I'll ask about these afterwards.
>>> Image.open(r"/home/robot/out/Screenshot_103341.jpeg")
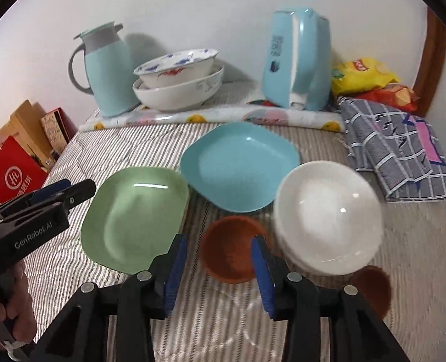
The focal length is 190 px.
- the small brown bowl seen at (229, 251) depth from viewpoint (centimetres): 20.2
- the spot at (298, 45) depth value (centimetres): 21.1
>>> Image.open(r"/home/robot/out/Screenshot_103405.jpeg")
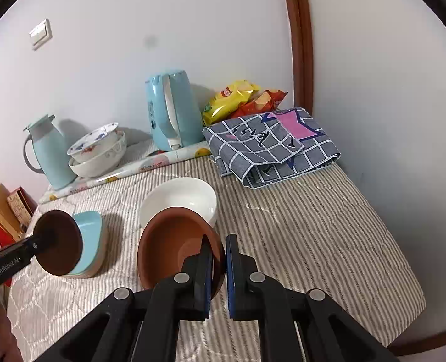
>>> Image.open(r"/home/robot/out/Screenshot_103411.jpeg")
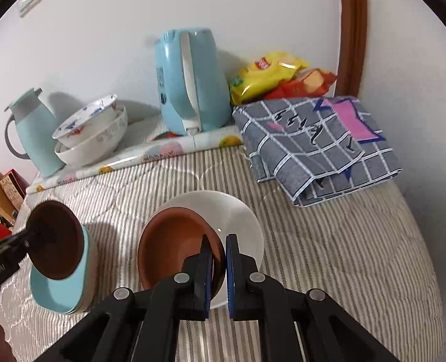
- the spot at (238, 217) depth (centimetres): 19.8
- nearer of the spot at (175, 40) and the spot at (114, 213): spot at (175, 40)
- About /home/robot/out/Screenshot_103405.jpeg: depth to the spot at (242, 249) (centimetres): 28.0
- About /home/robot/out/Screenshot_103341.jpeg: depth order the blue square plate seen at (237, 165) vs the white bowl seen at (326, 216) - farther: blue square plate
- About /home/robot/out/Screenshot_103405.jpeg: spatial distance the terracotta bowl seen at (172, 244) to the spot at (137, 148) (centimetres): 51.5
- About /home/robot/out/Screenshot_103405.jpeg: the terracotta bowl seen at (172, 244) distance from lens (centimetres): 13.4
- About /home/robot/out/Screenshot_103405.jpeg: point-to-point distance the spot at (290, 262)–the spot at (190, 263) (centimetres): 21.3
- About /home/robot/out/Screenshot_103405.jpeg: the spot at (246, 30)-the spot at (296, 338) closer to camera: spot at (296, 338)
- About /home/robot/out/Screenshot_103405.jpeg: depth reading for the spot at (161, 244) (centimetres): 13.1
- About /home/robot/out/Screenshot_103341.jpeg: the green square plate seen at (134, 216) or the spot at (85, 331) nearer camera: spot at (85, 331)
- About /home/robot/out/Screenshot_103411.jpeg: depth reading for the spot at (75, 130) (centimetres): 28.2
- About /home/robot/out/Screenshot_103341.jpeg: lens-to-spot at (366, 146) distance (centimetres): 23.0
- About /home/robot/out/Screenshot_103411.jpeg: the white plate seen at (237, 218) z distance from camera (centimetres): 19.9
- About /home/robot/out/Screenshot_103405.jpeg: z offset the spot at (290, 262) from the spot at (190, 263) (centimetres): 16.3
